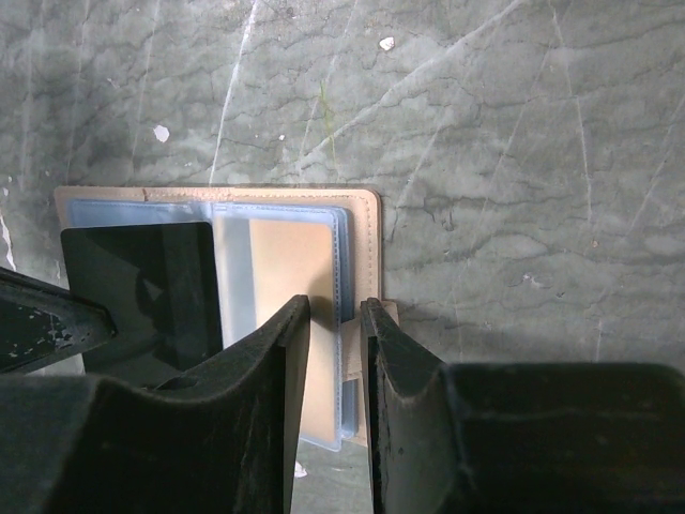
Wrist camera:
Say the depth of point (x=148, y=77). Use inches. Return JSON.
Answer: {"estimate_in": 6.5}
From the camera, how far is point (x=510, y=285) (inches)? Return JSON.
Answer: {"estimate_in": 5.4}
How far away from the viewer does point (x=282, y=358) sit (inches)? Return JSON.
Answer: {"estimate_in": 3.9}
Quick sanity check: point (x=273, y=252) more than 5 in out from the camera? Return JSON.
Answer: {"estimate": true}
